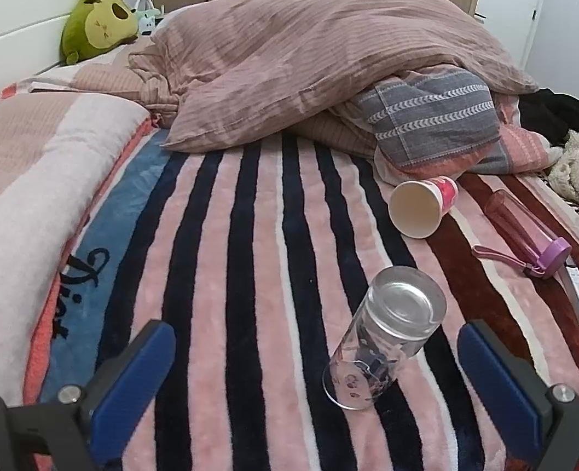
Does the photo show a heaped duvet?
yes
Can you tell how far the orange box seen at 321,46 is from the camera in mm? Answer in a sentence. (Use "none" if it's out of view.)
none
Which one is closer up, the pink paper cup seen at 421,206 or point 210,301? Answer in a sentence. (Use "none" if it's out of view.)
Checking the pink paper cup seen at 421,206 against point 210,301, the one with less depth is point 210,301.
